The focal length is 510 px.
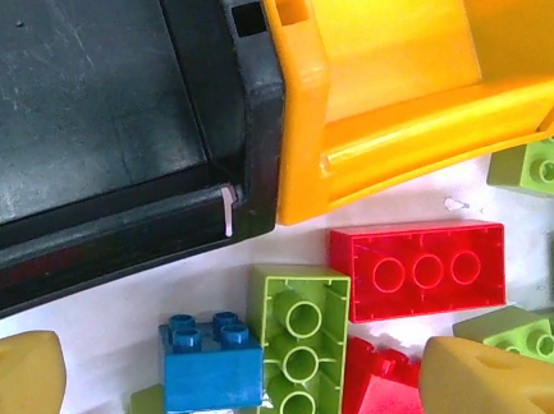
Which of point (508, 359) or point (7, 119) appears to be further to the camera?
point (7, 119)

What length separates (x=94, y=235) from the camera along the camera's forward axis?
0.14 m

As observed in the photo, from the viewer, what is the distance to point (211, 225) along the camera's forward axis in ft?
0.50

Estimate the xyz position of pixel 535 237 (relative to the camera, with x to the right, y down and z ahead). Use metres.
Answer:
(0.114, 0.013, 0.232)

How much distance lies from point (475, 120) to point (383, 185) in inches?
1.45

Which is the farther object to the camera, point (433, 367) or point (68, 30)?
point (68, 30)

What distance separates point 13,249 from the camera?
0.13 metres

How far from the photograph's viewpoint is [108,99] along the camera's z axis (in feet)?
0.56

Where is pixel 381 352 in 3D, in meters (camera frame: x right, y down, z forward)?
(0.042, 0.058, 0.210)

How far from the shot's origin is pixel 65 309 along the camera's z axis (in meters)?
0.18

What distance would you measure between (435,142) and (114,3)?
0.12 meters

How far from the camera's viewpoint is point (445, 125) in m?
0.17

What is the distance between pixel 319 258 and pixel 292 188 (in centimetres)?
6.4

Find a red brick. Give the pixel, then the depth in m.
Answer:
(420, 270), 0.197 m

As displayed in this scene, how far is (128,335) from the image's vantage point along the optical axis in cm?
18.4

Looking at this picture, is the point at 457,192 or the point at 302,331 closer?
the point at 302,331

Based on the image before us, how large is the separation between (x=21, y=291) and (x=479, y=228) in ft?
0.53

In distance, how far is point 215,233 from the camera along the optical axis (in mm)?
156

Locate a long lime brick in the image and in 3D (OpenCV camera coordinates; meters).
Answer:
(298, 359), at (0.007, 0.055, 0.185)
